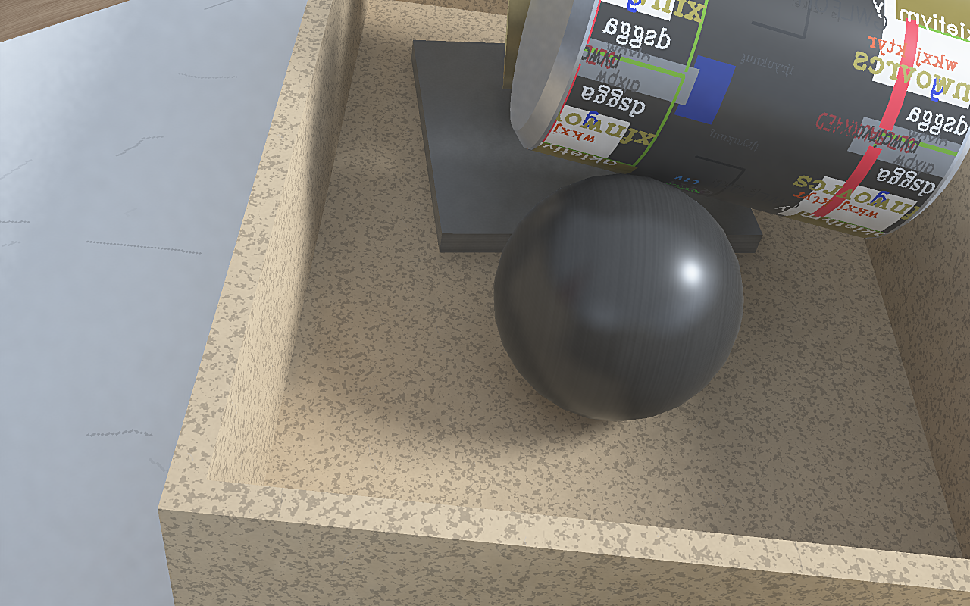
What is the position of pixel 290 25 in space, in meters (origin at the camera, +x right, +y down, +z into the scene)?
(-0.077, -0.111, 0.419)

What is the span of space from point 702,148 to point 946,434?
0.368 feet

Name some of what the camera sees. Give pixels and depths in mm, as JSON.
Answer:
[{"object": "ball", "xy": [618, 298], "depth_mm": 252}]

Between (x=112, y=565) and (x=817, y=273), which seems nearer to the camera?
(x=112, y=565)

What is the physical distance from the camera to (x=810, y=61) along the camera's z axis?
25.5 centimetres

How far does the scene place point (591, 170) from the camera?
0.362 metres

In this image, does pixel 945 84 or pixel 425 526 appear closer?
pixel 425 526

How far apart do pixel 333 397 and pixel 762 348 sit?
0.133m

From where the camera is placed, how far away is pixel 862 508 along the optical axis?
28.9 centimetres

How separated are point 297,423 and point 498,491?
0.188 feet

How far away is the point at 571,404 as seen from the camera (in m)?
0.272

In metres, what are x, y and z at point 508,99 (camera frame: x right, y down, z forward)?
(0.009, -0.074, 0.384)

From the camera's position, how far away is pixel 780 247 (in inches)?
14.17

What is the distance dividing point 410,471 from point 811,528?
0.109m

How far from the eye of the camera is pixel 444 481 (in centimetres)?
27.7

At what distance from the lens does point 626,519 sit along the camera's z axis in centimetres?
27.7

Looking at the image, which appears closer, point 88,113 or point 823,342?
point 823,342

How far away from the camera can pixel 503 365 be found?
30.7cm
